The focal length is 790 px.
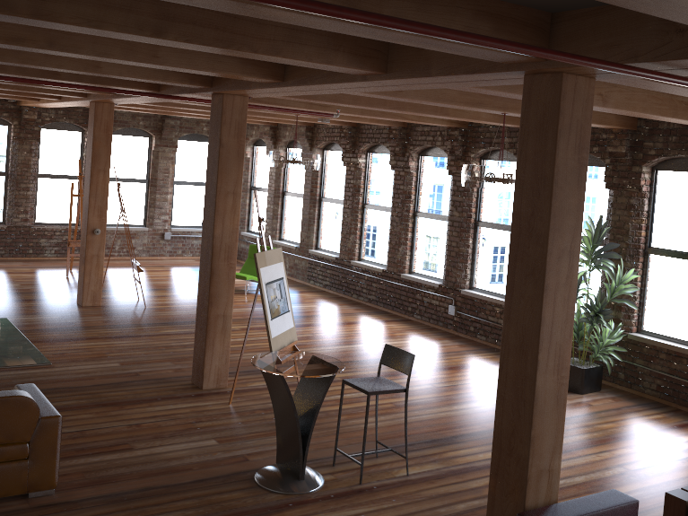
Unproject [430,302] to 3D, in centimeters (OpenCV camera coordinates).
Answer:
(136, 70, 1271)

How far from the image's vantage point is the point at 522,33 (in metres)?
4.20

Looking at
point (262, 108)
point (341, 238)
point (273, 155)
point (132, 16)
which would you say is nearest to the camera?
point (132, 16)

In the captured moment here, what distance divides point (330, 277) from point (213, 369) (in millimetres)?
6788

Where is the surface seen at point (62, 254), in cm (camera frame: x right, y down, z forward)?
(-584, -8, 1645)

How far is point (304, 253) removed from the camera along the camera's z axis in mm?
15855

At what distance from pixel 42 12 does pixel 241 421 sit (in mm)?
4441

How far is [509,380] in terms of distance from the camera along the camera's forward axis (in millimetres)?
4795

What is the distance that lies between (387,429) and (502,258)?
184 inches

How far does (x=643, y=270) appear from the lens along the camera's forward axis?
31.8ft

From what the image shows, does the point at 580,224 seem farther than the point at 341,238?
No

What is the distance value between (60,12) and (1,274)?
11.0m

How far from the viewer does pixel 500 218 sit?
1167cm

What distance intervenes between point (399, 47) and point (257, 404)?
4135 mm

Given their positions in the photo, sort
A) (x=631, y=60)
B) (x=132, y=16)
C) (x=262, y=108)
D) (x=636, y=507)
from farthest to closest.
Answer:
(x=262, y=108) > (x=636, y=507) > (x=132, y=16) > (x=631, y=60)

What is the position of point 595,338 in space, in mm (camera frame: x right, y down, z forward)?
(3141, 1001, 10118)

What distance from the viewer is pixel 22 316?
435 inches

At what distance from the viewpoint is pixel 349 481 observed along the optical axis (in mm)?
6373

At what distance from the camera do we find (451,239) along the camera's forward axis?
40.3ft

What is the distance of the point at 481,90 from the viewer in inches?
243

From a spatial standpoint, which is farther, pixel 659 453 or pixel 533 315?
pixel 659 453

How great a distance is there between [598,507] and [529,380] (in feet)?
2.81

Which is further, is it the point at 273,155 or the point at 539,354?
the point at 273,155
